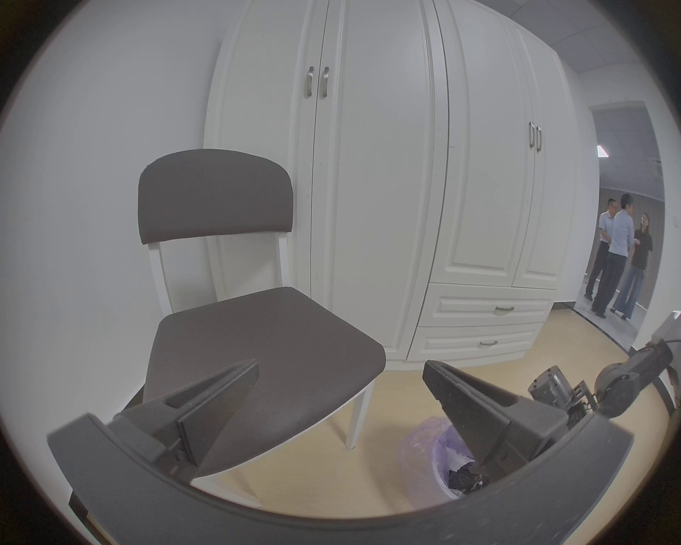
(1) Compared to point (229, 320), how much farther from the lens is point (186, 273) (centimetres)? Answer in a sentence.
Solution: That's about 34.7 cm.
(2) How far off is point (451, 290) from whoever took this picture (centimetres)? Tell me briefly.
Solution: Roughly 59.4 cm from the viewpoint.
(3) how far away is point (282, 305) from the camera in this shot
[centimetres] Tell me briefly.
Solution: 42.5 cm, roughly.
